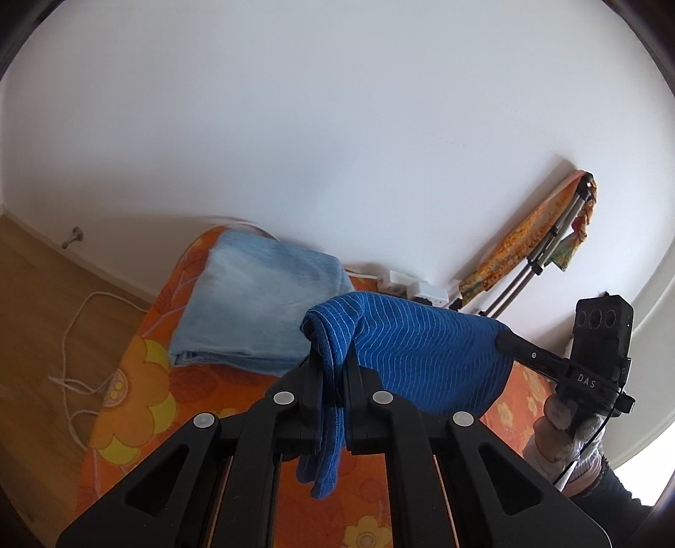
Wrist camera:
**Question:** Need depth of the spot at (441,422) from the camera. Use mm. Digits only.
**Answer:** 68

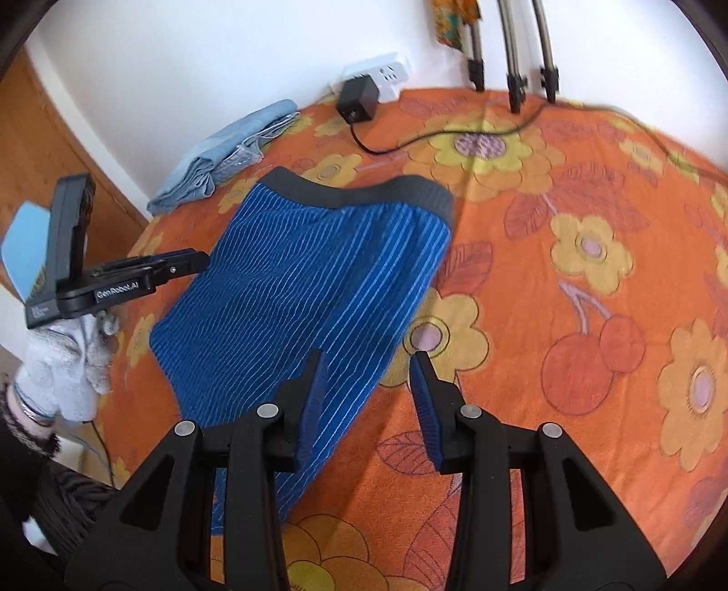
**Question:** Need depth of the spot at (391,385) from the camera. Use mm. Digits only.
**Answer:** 146

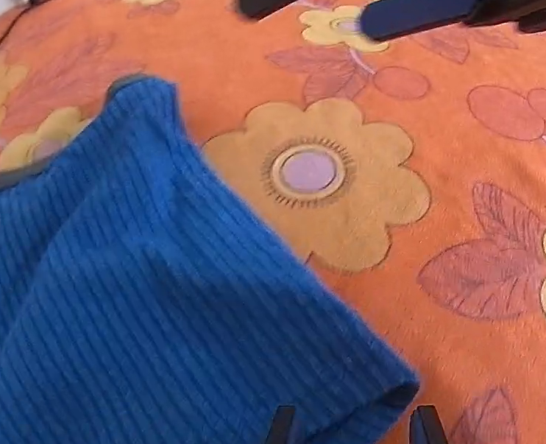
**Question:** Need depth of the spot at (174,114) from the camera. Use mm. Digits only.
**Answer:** 198

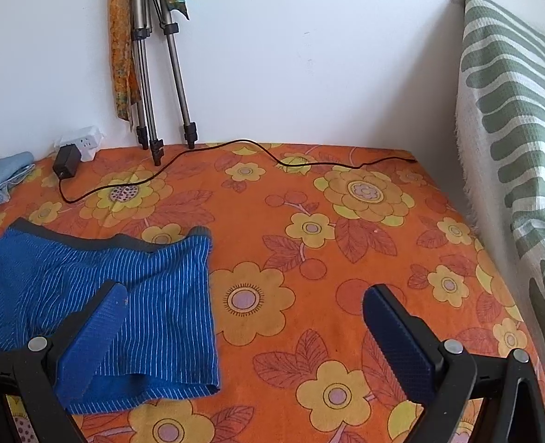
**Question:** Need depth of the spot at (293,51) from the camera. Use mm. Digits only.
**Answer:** 469

